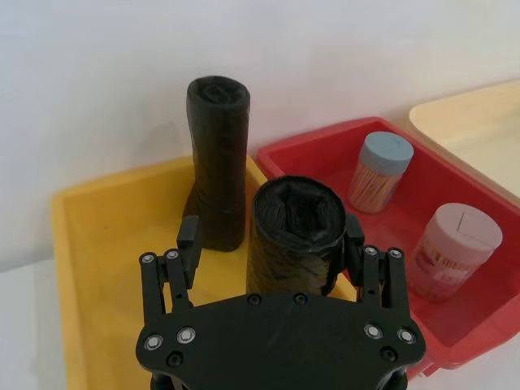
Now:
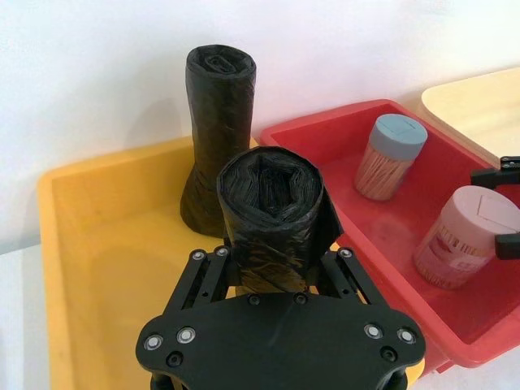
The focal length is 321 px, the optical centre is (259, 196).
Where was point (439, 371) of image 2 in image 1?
[426, 374]
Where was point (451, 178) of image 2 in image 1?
[437, 191]
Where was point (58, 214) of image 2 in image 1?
[69, 231]
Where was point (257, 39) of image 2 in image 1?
[251, 67]
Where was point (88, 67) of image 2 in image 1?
[98, 97]
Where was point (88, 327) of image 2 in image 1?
[98, 336]
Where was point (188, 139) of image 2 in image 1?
[189, 159]
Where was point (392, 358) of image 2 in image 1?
on the gripper
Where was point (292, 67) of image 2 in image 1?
[284, 91]
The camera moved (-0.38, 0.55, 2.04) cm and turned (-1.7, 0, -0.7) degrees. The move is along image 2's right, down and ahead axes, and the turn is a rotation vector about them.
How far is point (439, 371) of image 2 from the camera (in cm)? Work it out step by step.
Same point in image 1: (426, 374)
Lens distortion: small
Without the rotation = (426, 374) rotated by (1.7, 0, 0.7) degrees = (421, 364)
Parallax in x = 421 - 439 = -18 px
Pixels from centre = 421 - 259 = 162 px
Depth = (focal length · move right - pixels from centre · move ahead) / parallax = (321 · (-0.38) - 162 · 2.04) / (-18) = (-121.98 - 330.48) / (-18) = -452.46 / (-18) = 25.1 cm
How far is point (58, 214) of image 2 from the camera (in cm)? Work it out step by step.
Same point in image 1: (69, 231)
Lens distortion: small
Without the rotation = (69, 231) rotated by (1.7, 0, 0.7) degrees = (69, 219)
Parallax in x = 69 - 58 = 11 px
Pixels from centre = 69 - 259 = -190 px
Depth = (focal length · move right - pixels from centre · move ahead) / parallax = (321 · (-0.38) - (-190) · 2.04) / 11 = (-121.98 - (-387.6)) / 11 = 265.62 / 11 = 24.1 cm
